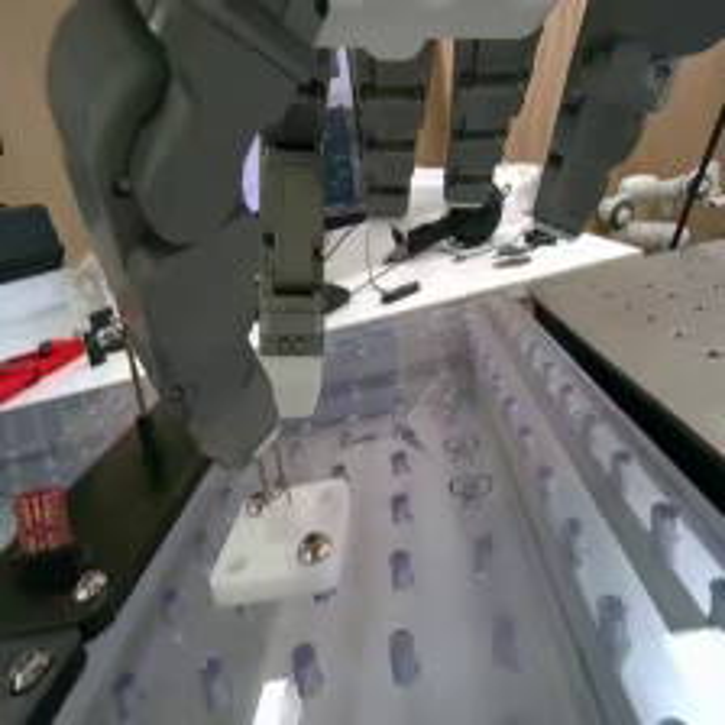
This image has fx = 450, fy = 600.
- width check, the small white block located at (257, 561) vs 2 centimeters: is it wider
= Yes.
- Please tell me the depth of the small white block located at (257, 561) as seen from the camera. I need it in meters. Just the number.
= 0.134
